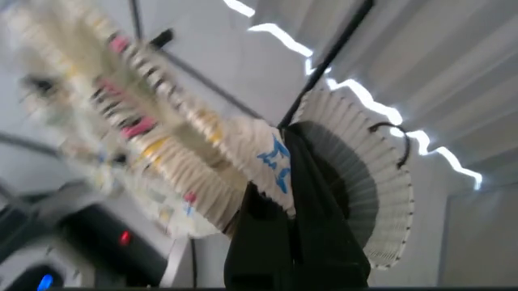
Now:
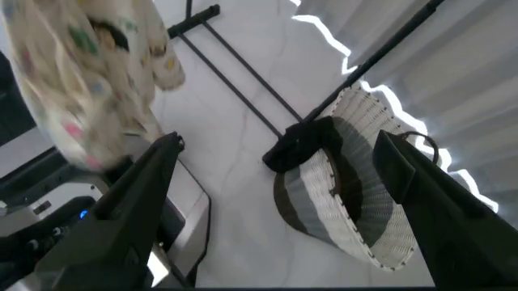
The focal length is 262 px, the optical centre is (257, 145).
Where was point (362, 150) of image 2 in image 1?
[338, 148]
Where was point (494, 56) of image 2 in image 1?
[445, 35]
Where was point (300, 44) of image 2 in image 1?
[260, 53]
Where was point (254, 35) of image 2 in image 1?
[213, 52]
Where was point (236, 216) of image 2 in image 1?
[225, 240]
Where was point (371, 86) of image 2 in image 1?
[338, 82]
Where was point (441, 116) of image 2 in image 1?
[409, 100]
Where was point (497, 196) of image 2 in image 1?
[477, 167]
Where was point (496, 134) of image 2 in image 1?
[463, 108]
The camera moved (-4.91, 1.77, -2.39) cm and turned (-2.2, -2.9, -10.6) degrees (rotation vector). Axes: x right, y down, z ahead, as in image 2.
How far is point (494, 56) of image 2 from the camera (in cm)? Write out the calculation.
Match in image 1: (445, 35)
Lens distortion: too large to triangulate
Depth by eye ≈ 100.0 cm
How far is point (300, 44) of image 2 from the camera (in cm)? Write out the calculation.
Match in image 1: (260, 53)
Lens distortion: small
Corrected for the turn = (260, 53) rotated by (2.2, 2.9, 10.6) degrees = (291, 45)
Disparity in x = 291 − 300 = -9 px, too small to triangulate
Depth by eye ≈ 139.8 cm
